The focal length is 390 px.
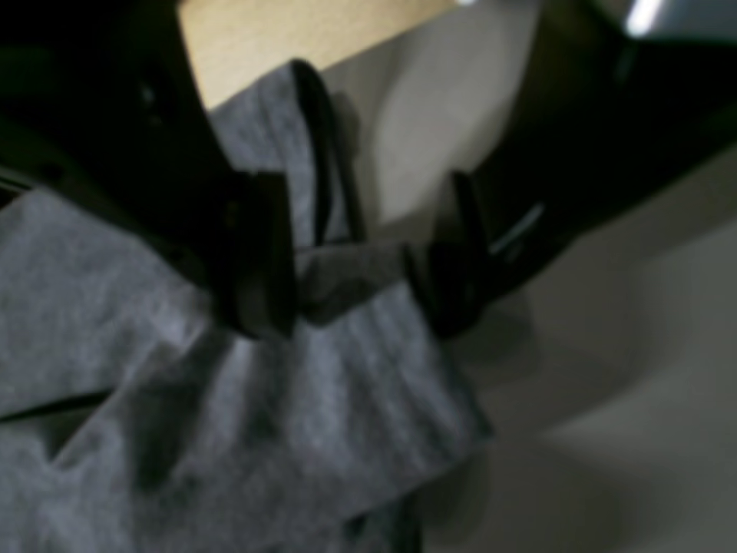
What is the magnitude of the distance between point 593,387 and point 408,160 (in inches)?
3.27

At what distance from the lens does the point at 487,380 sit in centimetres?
10.8

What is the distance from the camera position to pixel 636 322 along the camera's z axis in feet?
0.33

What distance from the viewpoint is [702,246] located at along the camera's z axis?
9.8cm

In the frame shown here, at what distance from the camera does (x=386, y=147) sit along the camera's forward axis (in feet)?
0.45

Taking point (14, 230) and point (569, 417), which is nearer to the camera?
point (569, 417)

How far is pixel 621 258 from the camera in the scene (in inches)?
4.07

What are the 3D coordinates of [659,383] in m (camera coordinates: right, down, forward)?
(0.065, 0.024, 0.095)

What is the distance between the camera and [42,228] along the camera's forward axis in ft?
0.62

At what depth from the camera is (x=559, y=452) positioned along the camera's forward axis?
0.10 m

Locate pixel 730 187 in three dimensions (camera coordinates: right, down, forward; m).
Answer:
(0.084, -0.021, 0.097)

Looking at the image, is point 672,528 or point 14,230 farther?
point 14,230

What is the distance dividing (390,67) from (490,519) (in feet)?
0.46

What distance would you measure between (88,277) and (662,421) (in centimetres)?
21.1

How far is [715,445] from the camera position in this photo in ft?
0.29

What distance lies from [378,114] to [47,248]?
16.8 cm

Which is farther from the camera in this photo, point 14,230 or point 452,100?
point 14,230
